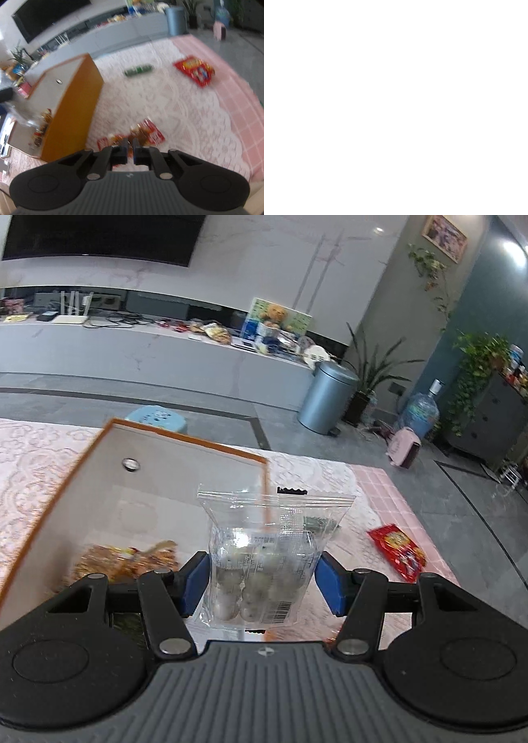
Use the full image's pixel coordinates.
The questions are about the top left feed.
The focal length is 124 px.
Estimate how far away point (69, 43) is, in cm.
136.5
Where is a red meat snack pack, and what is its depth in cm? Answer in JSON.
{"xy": [148, 133], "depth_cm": 25.0}
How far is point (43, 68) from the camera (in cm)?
154.1
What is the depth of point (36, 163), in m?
0.28
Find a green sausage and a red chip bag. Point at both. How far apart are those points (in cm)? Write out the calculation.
Green sausage: at (138, 70), depth ~ 35.4 cm
Red chip bag: at (196, 71), depth ~ 28.2 cm
Offset across the image ~ 15.2 cm
Depth offset = 35.4 - 28.2 = 7.2 cm
Distance = sqrt(offset across the image**2 + depth offset**2) = sqrt(15.2**2 + 7.2**2) = 16.8 cm
